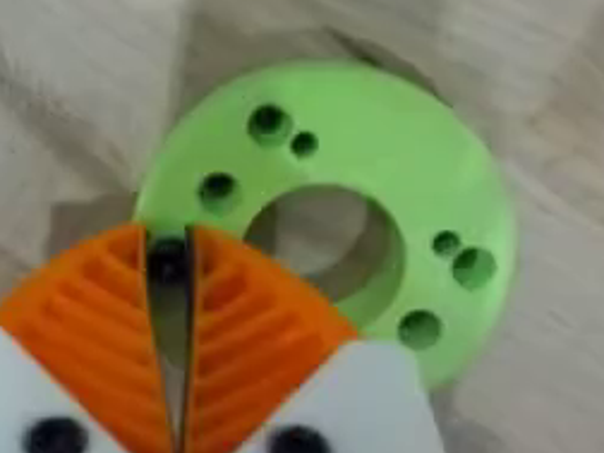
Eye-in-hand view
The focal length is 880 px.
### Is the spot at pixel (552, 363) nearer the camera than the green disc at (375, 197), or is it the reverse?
green disc at (375, 197)

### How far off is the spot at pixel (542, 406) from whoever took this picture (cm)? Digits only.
24.8

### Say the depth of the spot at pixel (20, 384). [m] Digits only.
0.149

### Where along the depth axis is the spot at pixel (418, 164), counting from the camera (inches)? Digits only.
7.9

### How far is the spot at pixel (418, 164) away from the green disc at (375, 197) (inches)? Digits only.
0.5

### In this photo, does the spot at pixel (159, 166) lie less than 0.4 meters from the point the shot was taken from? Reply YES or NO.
YES.

